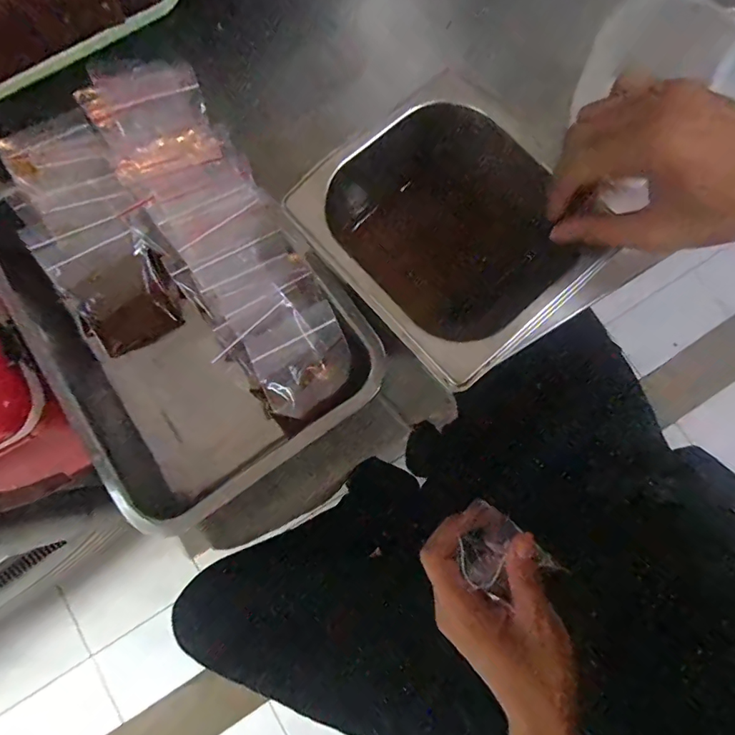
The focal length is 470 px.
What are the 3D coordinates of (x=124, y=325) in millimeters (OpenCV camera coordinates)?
(-193, -33, 377)

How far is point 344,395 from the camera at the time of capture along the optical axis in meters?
0.341

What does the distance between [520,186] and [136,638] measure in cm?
142.4

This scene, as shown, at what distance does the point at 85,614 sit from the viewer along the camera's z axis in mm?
1215

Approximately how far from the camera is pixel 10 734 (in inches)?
45.52

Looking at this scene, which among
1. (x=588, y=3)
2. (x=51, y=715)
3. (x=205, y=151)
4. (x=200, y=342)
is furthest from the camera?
(x=51, y=715)

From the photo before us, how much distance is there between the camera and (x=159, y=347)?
0.387 m

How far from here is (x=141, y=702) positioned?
114.9 centimetres

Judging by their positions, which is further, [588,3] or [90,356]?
[588,3]

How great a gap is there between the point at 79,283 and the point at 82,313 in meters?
0.024

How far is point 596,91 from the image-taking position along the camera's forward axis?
38.0cm

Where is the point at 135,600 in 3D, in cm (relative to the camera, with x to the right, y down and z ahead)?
(-65.9, 66.1, 134.9)

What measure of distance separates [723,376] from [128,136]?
1481 mm

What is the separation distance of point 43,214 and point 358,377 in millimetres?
272

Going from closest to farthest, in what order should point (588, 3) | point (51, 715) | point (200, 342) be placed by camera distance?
point (200, 342)
point (588, 3)
point (51, 715)

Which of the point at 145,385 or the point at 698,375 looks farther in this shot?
the point at 698,375

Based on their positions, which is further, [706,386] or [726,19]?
[706,386]

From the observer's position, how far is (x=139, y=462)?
349 millimetres

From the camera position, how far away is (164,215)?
34.8cm

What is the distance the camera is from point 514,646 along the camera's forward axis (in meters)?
0.285

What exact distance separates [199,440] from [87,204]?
202 mm

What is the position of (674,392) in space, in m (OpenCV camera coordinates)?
(0.857, 0.071, 1.324)

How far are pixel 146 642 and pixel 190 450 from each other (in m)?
1.182
